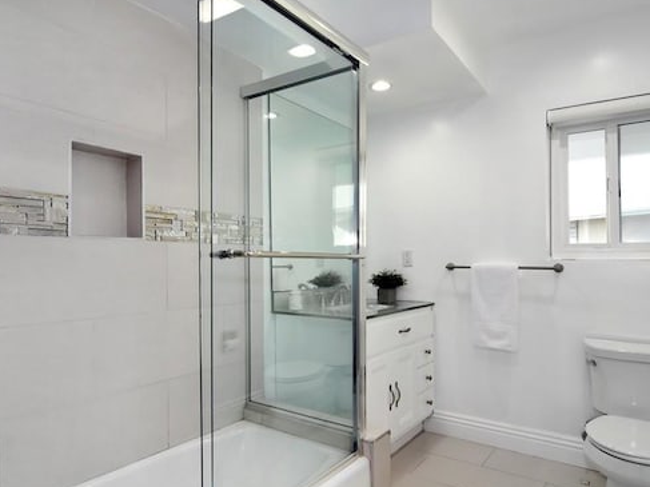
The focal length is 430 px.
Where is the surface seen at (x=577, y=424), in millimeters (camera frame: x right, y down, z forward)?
(1398, 1007, 2364)

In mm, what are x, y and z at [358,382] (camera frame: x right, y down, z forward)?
(144, 597, 1847)

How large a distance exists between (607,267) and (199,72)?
2242mm

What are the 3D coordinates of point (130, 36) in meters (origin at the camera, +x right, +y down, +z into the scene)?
(-0.79, -0.84, 1.78)

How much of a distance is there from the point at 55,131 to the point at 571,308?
8.50ft

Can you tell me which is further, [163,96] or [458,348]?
[458,348]

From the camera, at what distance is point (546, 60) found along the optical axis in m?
2.51

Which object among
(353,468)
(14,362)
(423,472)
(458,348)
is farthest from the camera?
(458,348)

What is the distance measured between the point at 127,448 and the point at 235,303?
0.87 m

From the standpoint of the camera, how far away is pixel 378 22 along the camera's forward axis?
81.7 inches

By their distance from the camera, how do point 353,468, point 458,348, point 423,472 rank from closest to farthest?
point 353,468 → point 423,472 → point 458,348

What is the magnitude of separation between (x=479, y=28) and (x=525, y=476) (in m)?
2.44

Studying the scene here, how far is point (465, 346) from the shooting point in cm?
272

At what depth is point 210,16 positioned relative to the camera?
1251 millimetres

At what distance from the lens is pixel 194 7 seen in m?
1.86

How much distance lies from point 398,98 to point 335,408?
195cm

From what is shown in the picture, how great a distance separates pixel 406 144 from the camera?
9.78 feet

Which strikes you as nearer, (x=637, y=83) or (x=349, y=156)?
(x=349, y=156)

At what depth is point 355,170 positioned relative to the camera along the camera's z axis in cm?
188

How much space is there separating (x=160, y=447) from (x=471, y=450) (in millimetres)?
1759

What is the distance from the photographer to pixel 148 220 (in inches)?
71.9

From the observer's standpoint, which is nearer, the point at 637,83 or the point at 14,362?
the point at 14,362

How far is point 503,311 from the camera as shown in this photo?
8.28 ft
